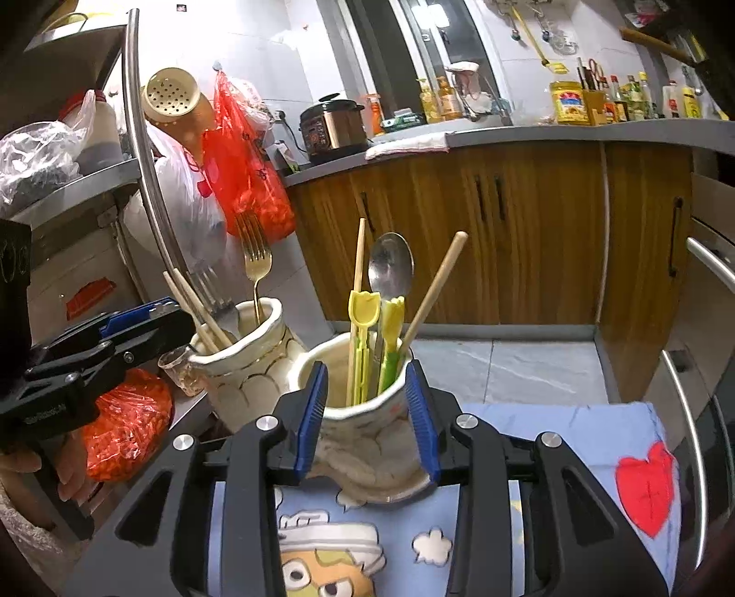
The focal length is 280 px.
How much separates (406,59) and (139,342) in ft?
5.703

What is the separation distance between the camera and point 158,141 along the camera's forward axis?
47.1cm

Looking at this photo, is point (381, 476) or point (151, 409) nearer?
point (381, 476)

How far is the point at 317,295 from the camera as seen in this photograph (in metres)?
1.307

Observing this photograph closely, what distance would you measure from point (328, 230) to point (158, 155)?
719 millimetres

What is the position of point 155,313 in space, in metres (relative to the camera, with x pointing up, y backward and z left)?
(-0.008, -0.153, 0.139)

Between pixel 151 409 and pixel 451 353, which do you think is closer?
pixel 151 409

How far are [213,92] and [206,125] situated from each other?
0.172 meters

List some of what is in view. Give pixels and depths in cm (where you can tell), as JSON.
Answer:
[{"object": "steel rack", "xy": [138, 138]}, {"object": "silver spoon", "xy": [391, 267], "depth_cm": 18.2}]

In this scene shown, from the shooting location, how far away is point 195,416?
415 millimetres

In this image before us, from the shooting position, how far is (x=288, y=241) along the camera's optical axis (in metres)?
1.144

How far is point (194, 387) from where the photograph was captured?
0.441m

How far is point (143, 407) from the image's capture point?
1.127 feet

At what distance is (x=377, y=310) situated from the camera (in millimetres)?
192

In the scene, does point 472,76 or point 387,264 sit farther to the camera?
point 472,76

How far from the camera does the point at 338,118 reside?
0.964 m

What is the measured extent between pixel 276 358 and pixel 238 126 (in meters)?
0.872

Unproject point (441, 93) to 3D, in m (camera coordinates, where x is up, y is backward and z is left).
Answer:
(1.056, -1.112, -0.393)
